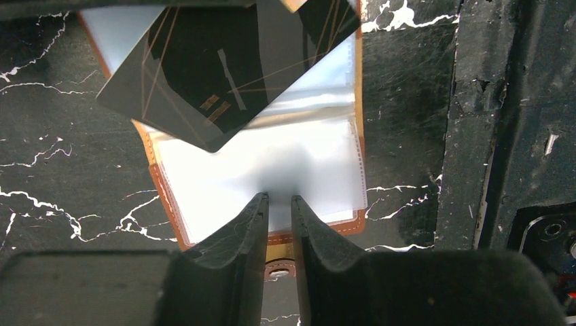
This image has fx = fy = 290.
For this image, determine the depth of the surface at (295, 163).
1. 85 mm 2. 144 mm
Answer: 2
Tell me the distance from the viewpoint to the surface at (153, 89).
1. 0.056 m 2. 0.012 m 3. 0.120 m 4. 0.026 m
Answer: 3
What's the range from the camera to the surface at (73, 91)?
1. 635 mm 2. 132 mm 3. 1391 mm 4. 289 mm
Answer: 2
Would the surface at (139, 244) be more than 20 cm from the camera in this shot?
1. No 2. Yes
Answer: 1
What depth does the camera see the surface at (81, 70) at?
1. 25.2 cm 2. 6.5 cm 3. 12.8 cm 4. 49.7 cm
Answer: 3
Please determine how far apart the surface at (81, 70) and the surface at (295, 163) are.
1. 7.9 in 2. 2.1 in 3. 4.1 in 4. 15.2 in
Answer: 3
